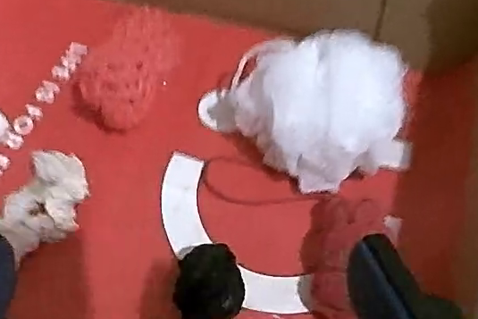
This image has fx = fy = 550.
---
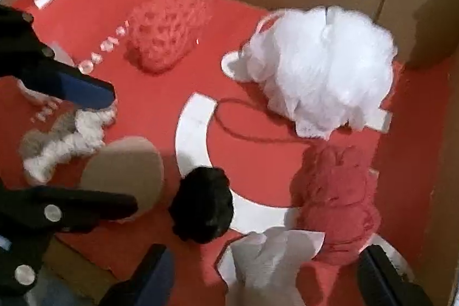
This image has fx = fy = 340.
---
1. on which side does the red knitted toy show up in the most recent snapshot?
right
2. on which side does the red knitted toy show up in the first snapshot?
left
